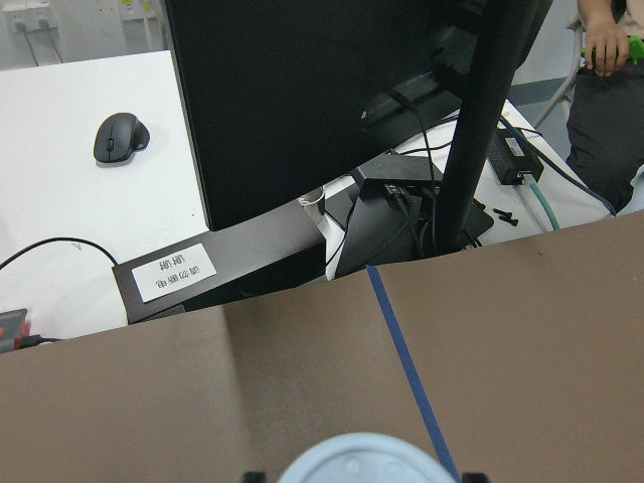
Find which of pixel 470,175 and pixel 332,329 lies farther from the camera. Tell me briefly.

Probably pixel 470,175.

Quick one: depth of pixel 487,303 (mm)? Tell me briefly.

Around 444mm.

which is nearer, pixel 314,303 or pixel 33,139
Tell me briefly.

Pixel 314,303, I think.

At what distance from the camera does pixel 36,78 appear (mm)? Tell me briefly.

About 857mm.

